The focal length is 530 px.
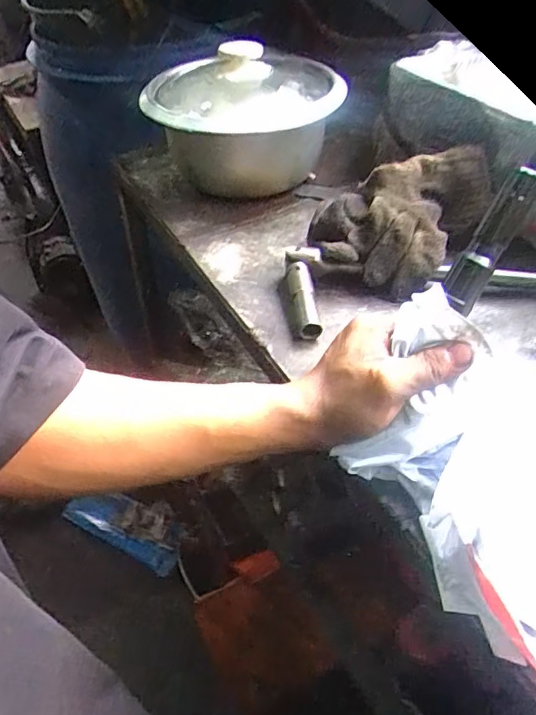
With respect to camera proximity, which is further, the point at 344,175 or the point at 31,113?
the point at 31,113

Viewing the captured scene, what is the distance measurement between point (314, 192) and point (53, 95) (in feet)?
2.33

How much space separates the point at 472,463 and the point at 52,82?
3.486 feet

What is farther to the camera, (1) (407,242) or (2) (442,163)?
(2) (442,163)

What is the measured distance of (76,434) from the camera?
29.9cm

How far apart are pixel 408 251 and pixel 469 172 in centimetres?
11.5

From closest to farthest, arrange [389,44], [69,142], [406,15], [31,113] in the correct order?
1. [406,15]
2. [389,44]
3. [69,142]
4. [31,113]

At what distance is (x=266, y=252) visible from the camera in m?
0.55

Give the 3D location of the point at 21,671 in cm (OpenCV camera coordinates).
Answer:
(-11.9, 15.1, 25.8)

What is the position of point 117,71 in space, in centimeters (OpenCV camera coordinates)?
(-25.5, -48.4, 90.5)

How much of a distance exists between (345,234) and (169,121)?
0.710 feet

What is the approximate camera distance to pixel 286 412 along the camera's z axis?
0.33 m

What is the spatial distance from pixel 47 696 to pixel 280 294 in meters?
0.34

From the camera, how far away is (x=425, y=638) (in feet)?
1.81

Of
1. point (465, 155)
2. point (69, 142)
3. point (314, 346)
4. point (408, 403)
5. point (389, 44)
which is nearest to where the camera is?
point (408, 403)

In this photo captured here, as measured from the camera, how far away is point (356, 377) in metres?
0.32

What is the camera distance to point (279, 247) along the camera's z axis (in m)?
0.55

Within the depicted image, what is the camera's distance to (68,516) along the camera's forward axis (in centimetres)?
133.8

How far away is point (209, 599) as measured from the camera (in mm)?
823

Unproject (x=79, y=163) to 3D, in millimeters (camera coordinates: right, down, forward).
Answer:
(-383, -393, 1084)

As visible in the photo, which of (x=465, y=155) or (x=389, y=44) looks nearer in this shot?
(x=465, y=155)

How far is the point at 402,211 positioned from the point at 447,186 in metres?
0.08

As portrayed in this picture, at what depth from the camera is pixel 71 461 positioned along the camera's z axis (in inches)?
11.82
